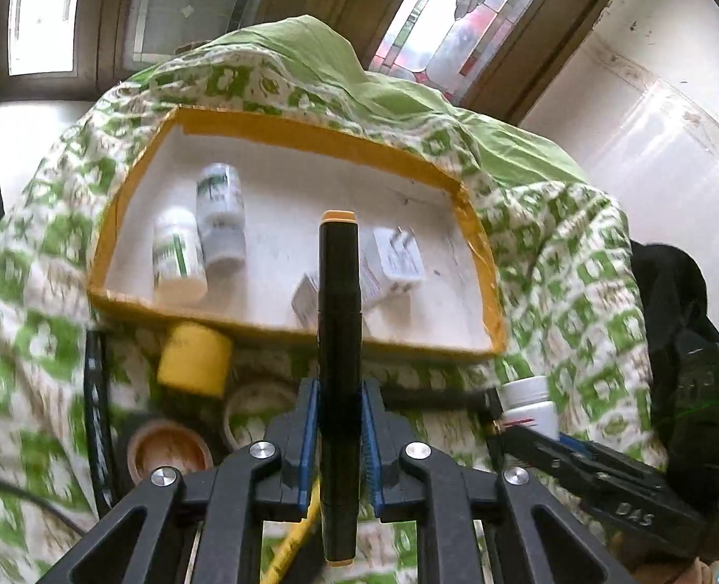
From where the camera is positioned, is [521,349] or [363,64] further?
[363,64]

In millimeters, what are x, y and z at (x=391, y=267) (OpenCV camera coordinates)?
(24, -18, 243)

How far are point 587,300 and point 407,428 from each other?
0.27 m

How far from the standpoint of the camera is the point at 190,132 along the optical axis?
0.24 metres

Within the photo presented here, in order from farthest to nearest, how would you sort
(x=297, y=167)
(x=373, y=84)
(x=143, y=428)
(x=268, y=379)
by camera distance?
(x=373, y=84) → (x=297, y=167) → (x=268, y=379) → (x=143, y=428)

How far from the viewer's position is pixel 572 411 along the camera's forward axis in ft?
0.74

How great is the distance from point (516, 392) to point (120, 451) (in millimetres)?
228

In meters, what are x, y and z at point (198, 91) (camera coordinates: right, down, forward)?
(-0.162, -0.211, 0.257)

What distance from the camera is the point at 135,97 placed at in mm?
237

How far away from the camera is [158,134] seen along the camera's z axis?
0.622 ft

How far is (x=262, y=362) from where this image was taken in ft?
0.63

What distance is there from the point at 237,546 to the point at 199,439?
0.12 meters

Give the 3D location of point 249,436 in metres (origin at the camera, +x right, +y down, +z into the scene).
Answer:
(-0.064, 0.085, 0.168)

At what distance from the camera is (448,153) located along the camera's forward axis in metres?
0.37

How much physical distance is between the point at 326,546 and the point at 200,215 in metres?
0.20

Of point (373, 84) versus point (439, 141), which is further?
point (373, 84)

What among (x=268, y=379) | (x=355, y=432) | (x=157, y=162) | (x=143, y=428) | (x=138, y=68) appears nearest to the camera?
(x=355, y=432)

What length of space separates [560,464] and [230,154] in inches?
13.08

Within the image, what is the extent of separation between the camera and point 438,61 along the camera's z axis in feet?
2.88

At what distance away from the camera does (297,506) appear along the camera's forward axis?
63 mm

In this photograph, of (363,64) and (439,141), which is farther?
(363,64)

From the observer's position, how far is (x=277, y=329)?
0.17m

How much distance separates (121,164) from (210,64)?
0.491 ft
